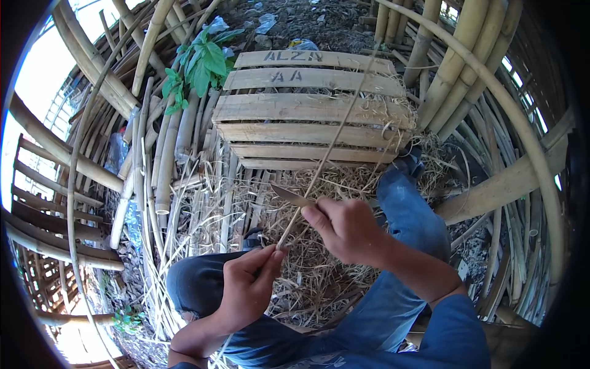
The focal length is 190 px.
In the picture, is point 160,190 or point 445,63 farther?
point 160,190

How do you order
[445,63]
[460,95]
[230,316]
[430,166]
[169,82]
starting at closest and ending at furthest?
1. [230,316]
2. [445,63]
3. [460,95]
4. [430,166]
5. [169,82]

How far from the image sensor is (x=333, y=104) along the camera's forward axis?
19.17 inches

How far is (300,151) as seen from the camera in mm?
647

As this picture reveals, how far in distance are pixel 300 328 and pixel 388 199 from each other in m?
0.515

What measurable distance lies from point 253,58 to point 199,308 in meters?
0.745

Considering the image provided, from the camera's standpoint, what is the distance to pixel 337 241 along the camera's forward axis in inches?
8.74

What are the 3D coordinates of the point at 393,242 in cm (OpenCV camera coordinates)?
(15.4, 9.9, 24.2)

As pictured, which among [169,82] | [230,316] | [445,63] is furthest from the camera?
[169,82]

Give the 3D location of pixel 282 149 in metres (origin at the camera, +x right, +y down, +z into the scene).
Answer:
(-0.028, -0.090, 0.629)

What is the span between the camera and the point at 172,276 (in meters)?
0.263

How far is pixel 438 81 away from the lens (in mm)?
501

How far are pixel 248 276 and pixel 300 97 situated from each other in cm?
45.9

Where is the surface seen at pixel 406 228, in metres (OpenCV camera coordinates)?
(0.244, 0.109, 0.336)

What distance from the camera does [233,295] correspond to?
0.186 metres

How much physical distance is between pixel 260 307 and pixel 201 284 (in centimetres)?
15.6

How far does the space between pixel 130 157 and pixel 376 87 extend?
124.5 cm

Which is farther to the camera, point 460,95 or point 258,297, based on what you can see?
point 460,95

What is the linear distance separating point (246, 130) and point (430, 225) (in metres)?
0.532

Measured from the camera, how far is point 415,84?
1010 mm

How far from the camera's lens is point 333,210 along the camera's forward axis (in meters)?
0.238

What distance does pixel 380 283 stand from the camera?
1.109 feet

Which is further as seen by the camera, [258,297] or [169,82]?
[169,82]
